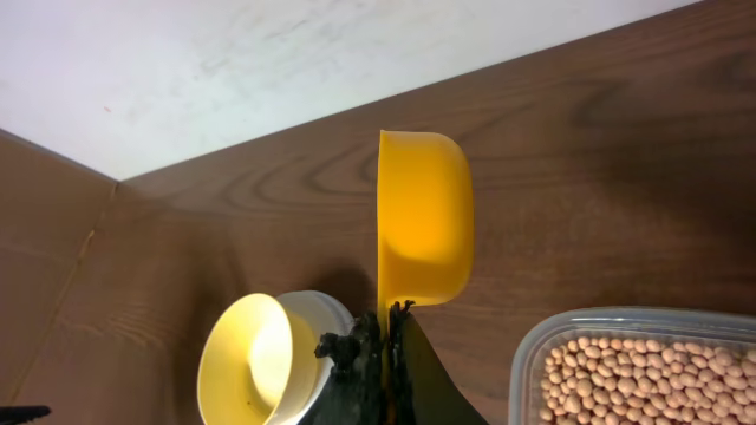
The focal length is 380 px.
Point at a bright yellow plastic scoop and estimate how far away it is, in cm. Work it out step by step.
Position in the image: (423, 170)
Opposite edges: (424, 133), (426, 303)
Apparent size = sqrt((426 - 424)^2 + (303 - 133)^2) = 170 px
Real size ≈ 4.8 cm
Depth = focal length * real size / apparent size = 380 * 4.8 / 170 = 10.7 cm
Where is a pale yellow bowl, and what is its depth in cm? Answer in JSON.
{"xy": [258, 364], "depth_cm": 37.4}
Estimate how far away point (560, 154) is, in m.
0.335
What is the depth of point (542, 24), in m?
0.365
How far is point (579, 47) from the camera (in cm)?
36.9
